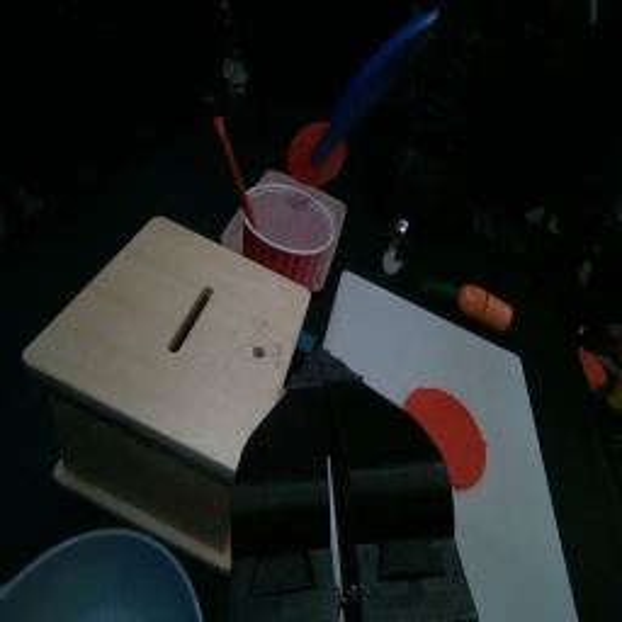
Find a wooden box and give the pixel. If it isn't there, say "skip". x=173, y=353
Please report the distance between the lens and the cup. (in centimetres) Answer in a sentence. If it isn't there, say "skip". Relative to the camera, the cup sits at a depth of 43.5 cm.
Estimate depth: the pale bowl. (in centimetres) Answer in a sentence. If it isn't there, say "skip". The pale bowl lies at roughly 24.2 cm from the camera.
